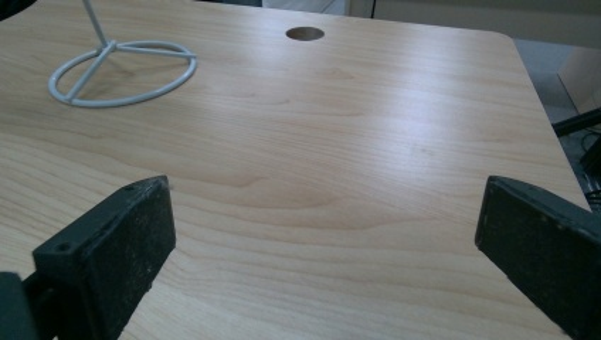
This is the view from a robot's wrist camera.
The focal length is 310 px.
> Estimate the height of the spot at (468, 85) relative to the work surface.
0.0 cm
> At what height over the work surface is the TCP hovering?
6.4 cm
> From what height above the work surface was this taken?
14.7 cm
